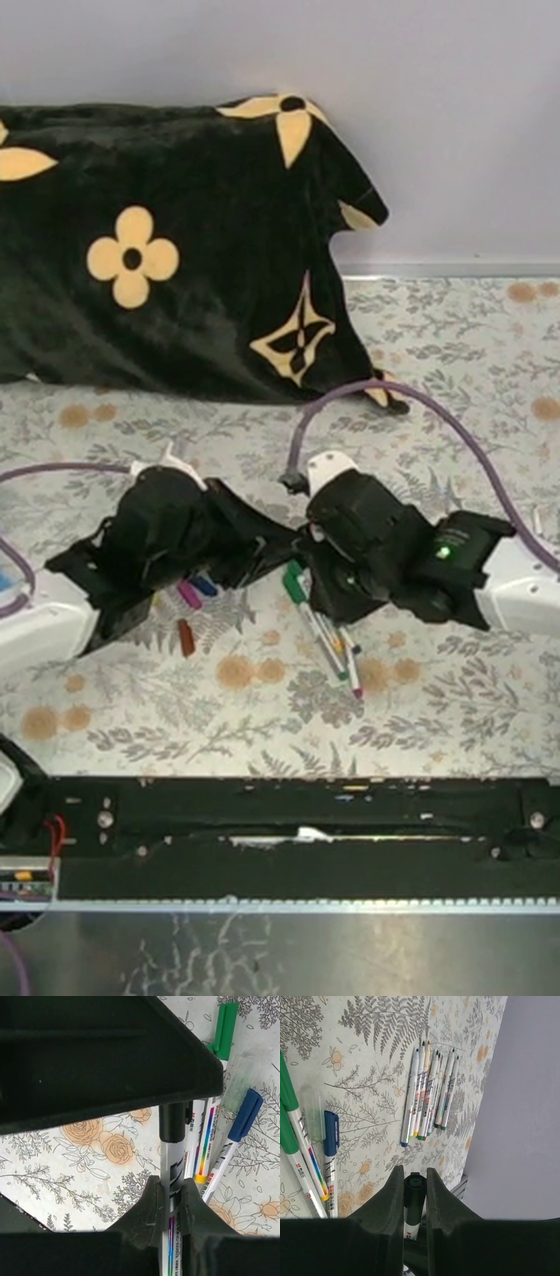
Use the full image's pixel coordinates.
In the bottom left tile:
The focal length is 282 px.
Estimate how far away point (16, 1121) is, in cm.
7.2
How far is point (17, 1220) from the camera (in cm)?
28.5
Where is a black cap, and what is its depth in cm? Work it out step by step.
Location: (172, 1123)
Edges: (159, 1122), (185, 1122)
Span in pixels = 185 - 159 = 26 px
Actual span ≈ 1.1 cm
Depth = focal length · actual span / span in pixels = 282 · 1.1 / 26 = 11.9 cm
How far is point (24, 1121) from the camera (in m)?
0.073
